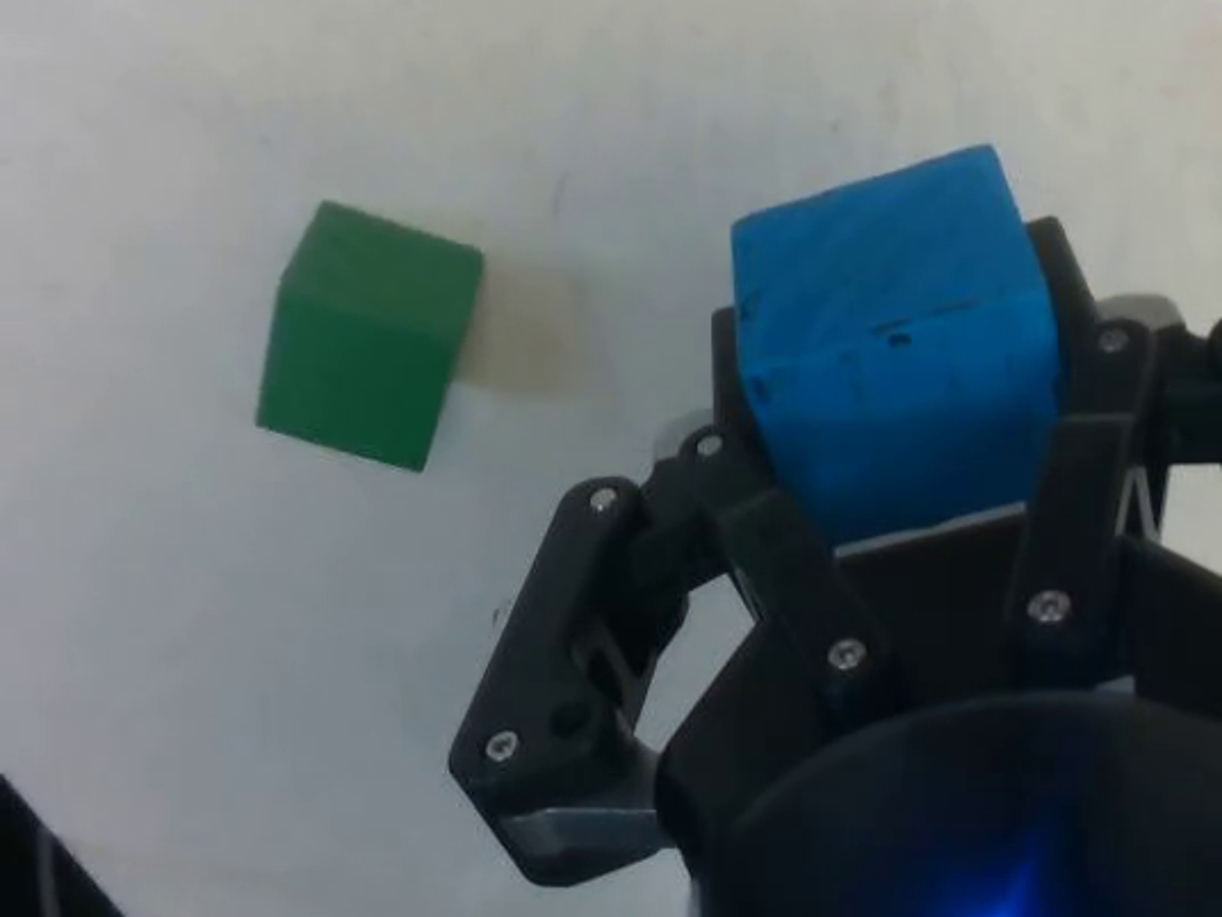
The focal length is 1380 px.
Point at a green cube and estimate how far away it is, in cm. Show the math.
Pixel: (377, 295)
Opposite edges: (331, 445), (398, 225)
Size in the image = √((398 - 331)² + (445 - 225)²) = 230 px
Actual size ≈ 6.8 cm
Depth = focal length × actual size / size in the image = 1380 × 6.8 / 230 = 40.8 cm
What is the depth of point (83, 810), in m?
0.596
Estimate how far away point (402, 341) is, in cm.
38.1
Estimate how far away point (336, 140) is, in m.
0.397
